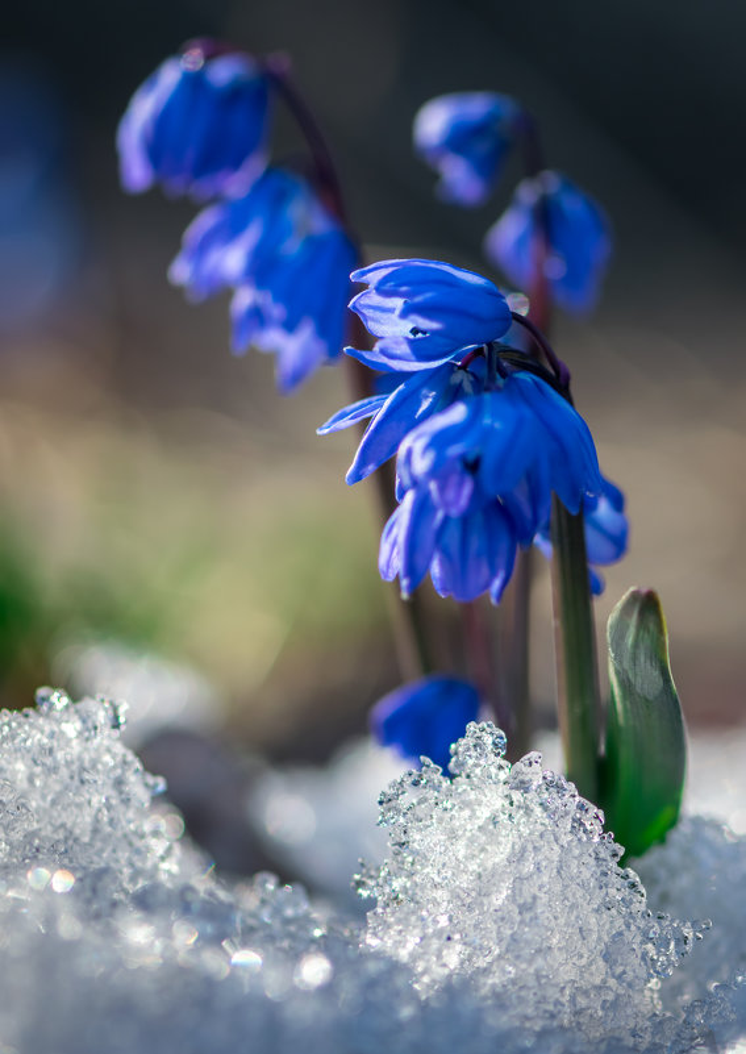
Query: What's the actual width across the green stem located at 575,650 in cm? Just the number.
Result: 0.4
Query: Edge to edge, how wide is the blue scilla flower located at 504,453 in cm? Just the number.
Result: 1.7
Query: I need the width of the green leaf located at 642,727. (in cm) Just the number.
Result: 0.8
